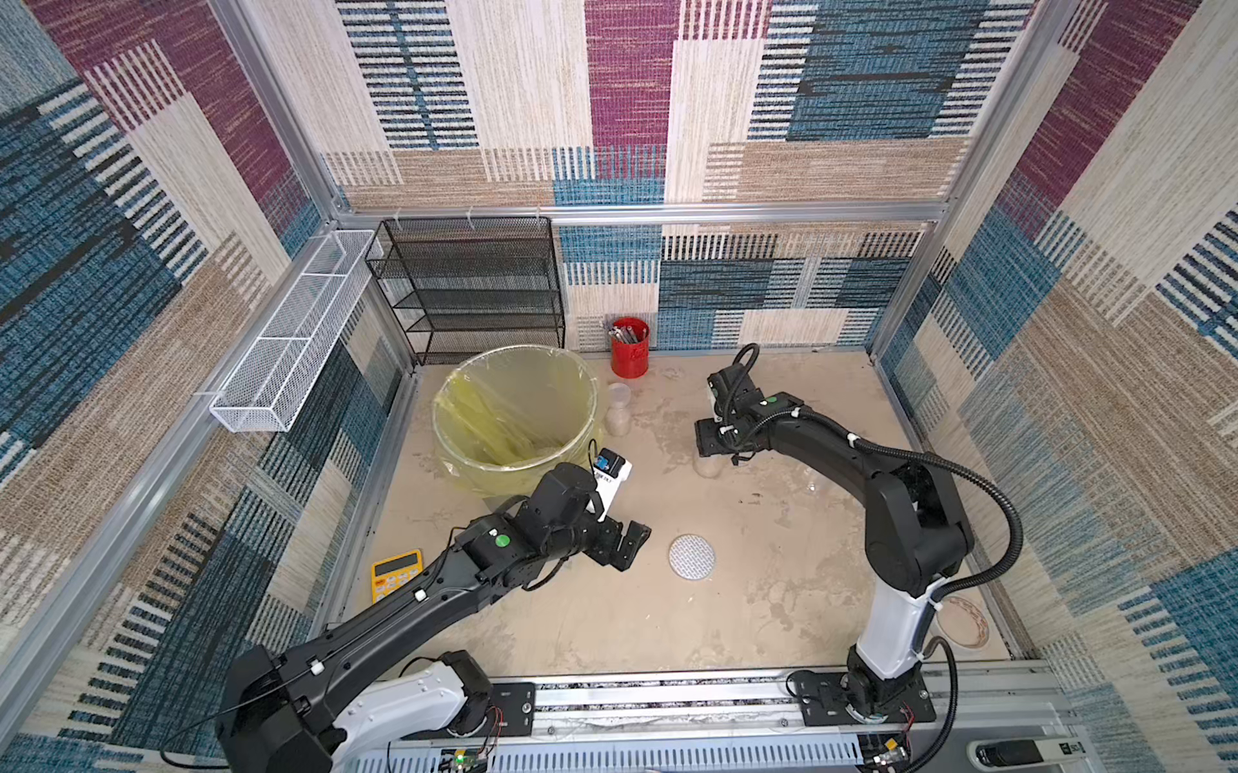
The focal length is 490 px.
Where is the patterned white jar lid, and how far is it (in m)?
(691, 556), 0.893 m
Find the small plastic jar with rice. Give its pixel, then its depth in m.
(617, 420), 1.042 m
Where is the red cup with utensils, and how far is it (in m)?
(629, 336), 1.058 m
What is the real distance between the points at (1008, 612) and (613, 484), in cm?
76.8
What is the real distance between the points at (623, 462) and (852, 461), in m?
0.29
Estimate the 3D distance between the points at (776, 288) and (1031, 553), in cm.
69.2
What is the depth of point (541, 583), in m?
0.65
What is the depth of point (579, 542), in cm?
63.2
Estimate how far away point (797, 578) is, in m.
0.88
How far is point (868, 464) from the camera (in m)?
0.55
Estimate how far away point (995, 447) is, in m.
0.89
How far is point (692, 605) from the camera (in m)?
0.85
